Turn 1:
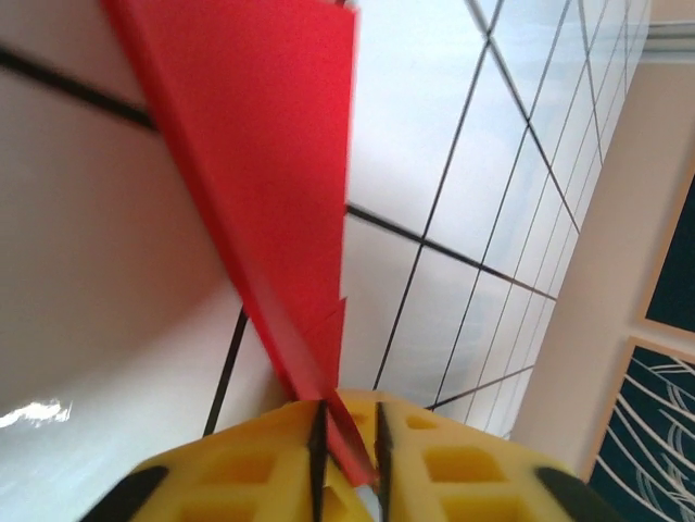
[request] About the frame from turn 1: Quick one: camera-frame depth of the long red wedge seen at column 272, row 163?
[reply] ~11.3 cm
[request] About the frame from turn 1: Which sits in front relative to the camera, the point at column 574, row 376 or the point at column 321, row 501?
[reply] The point at column 321, row 501
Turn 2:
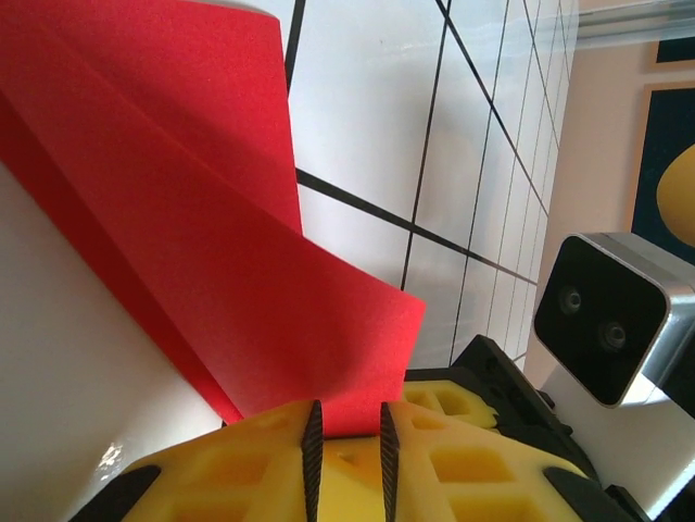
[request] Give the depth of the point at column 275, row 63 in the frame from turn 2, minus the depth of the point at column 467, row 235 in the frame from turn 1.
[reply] -14.5 cm
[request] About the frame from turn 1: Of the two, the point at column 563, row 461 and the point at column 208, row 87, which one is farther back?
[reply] The point at column 563, row 461
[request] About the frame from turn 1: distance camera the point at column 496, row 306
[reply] ~35.3 cm
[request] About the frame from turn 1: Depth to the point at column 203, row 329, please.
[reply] ~11.4 cm
